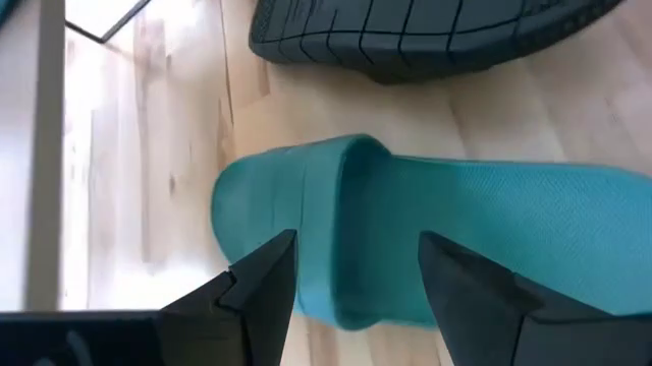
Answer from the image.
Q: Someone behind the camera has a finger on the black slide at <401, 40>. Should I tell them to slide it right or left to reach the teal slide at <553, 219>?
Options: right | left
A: right
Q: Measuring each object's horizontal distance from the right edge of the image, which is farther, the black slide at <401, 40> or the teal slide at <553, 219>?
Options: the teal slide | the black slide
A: the black slide
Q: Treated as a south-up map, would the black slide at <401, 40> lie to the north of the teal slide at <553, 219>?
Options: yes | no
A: no
